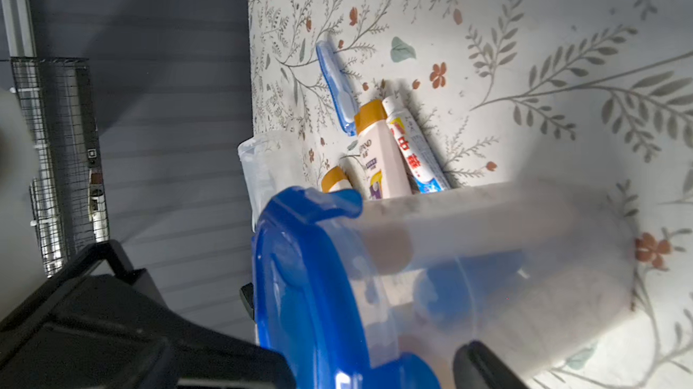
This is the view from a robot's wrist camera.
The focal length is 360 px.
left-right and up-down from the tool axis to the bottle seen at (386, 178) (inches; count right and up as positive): (1.9, -1.8)
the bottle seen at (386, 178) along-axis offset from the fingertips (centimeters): 17.4
